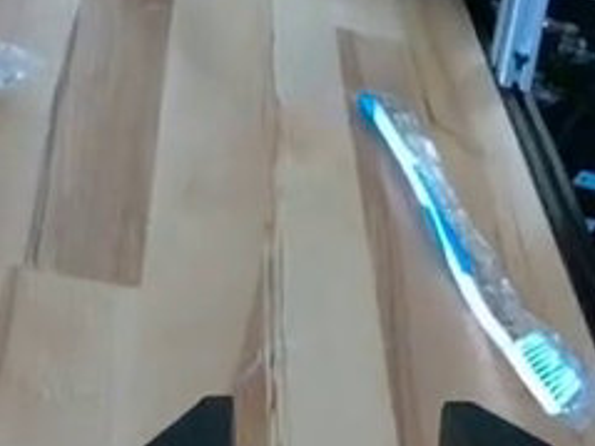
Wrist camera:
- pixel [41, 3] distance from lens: 38.0 cm.
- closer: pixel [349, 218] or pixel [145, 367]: Pixel [145, 367].
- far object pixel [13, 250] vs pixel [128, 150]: Pixel [128, 150].
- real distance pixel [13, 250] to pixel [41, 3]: 16.1 cm.
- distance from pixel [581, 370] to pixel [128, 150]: 18.8 cm.
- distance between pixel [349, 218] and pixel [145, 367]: 12.0 cm.
